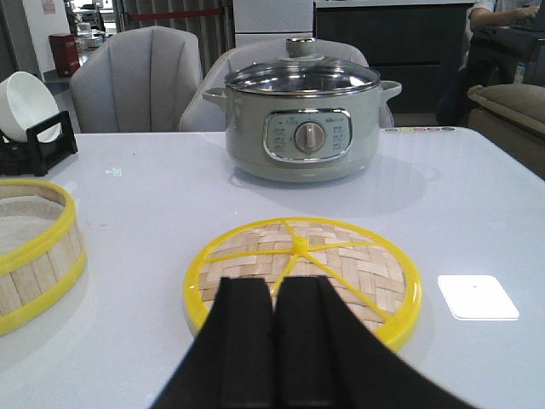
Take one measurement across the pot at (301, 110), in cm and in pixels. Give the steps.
True size ≈ 26.0 cm
Edges: (226, 76), (374, 154)
Size in pixels = sqrt((374 - 226)^2 + (154 - 76)^2) = 167 px
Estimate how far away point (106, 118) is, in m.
1.516
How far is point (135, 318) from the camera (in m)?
0.378
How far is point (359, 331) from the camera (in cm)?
8.9
